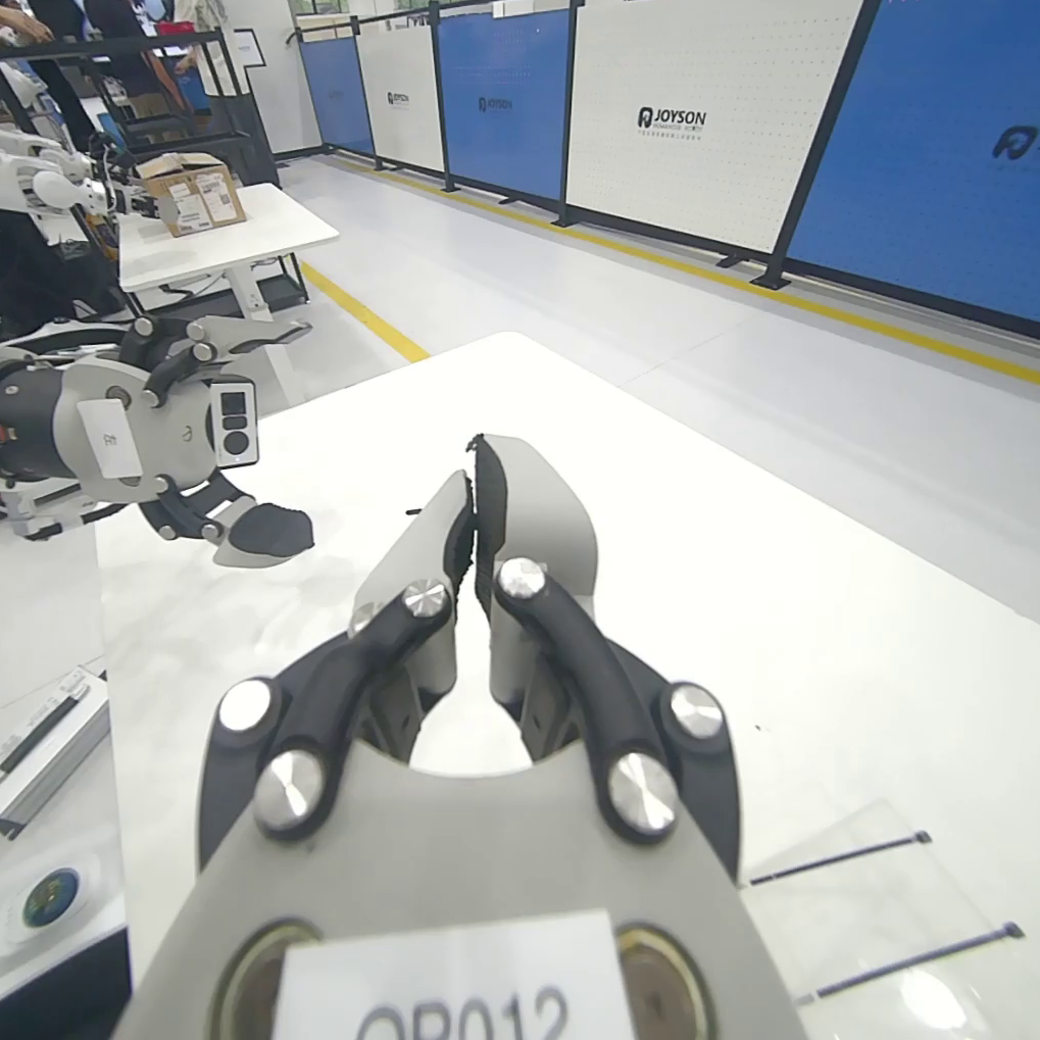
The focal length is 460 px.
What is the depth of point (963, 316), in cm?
167.3
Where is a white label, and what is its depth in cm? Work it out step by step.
Position in the image: (104, 421)
Edge pixels: (97, 400), (123, 477)
Apparent size = sqrt((123 - 97)^2 + (477 - 400)^2) = 81 px
Physical size ≈ 3.9 cm
Depth = focal length * physical size / apparent size = 460 * 3.9 / 81 = 22.1 cm
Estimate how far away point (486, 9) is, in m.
2.634
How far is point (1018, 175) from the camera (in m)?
1.420
